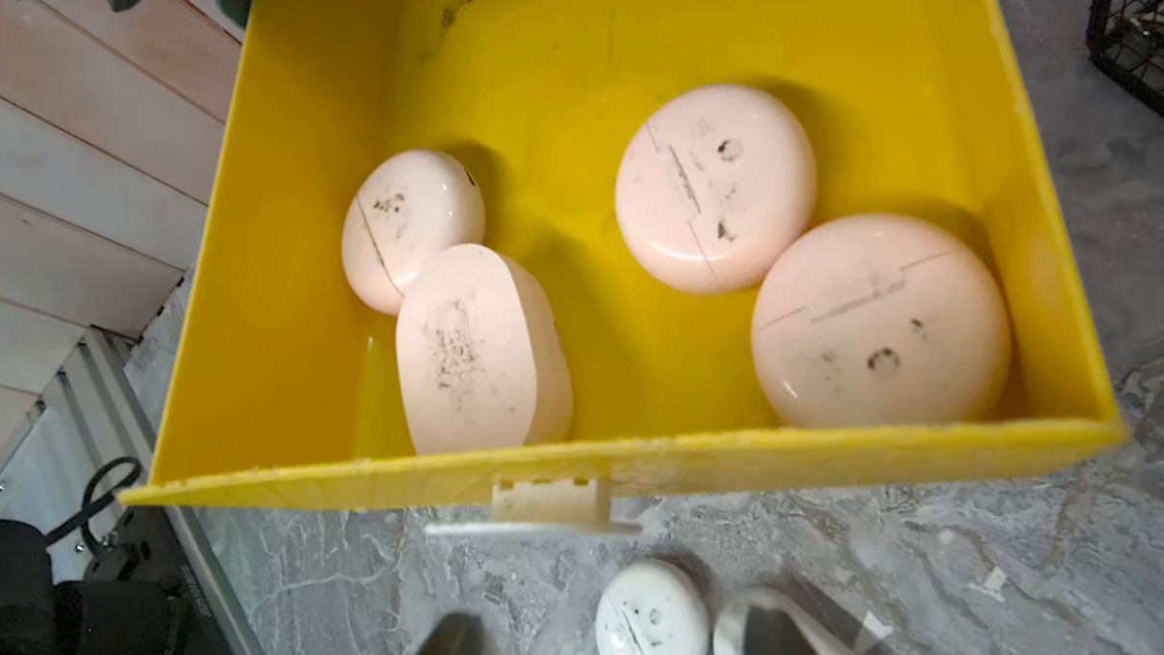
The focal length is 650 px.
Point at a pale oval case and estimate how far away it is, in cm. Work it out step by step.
Position in the image: (713, 196)
Edges: (645, 268), (784, 105)
Span in pixels = sqrt((784 - 645)^2 + (268 - 105)^2) = 214 px
Physical span ≈ 5.0 cm
Distance from the camera = focal length * physical span / span in pixels = 650 * 5.0 / 214 = 15.2 cm
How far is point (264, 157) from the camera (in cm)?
19.2
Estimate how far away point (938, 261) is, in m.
0.130
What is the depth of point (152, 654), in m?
0.374
